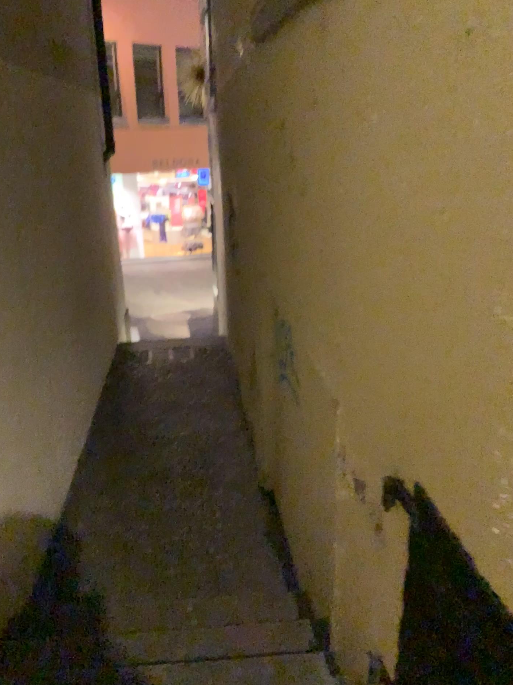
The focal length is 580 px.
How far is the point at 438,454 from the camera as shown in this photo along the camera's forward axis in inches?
42.3

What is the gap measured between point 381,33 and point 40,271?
9.55 feet

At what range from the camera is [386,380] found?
132 cm

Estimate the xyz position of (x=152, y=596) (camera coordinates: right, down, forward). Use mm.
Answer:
(-497, 1210, 2800)

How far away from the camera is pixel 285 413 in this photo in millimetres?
2978

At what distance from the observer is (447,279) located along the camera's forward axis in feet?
3.19

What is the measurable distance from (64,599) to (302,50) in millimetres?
2540

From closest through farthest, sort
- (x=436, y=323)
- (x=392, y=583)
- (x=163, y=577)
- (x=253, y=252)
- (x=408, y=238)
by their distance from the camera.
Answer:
1. (x=436, y=323)
2. (x=408, y=238)
3. (x=392, y=583)
4. (x=163, y=577)
5. (x=253, y=252)

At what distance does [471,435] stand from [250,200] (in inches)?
118

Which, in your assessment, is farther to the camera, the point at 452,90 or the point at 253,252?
the point at 253,252

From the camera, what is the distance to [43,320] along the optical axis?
3585mm

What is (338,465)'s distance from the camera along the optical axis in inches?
69.7

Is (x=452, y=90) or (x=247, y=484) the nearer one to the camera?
(x=452, y=90)

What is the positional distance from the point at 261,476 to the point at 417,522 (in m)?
2.75

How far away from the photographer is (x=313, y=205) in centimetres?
181

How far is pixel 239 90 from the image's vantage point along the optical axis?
345cm

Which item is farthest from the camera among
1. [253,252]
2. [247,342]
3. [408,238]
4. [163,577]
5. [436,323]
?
[247,342]

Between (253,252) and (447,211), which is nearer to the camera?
(447,211)

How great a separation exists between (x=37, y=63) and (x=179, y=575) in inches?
132

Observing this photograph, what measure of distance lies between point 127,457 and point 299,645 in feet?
8.19

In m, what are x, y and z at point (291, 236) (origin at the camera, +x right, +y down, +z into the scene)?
(0.13, -0.40, 2.19)

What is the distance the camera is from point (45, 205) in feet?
12.5

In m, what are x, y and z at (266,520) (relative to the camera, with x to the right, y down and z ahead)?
(0.06, 1.08, 3.56)
